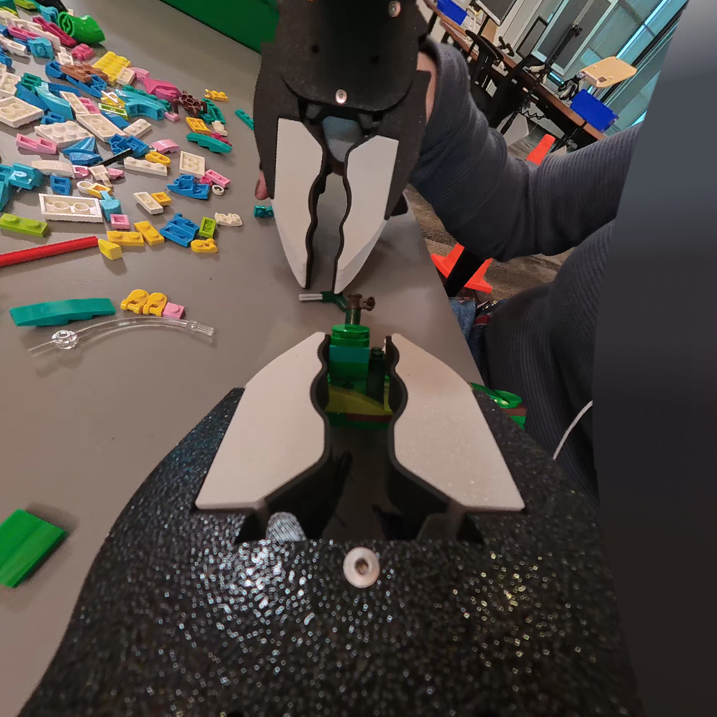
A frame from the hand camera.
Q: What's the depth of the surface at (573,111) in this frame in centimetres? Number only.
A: 184.9
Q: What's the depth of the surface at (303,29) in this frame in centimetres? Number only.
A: 14.9
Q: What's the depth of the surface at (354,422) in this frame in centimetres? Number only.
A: 13.5
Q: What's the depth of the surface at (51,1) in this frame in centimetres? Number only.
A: 25.4
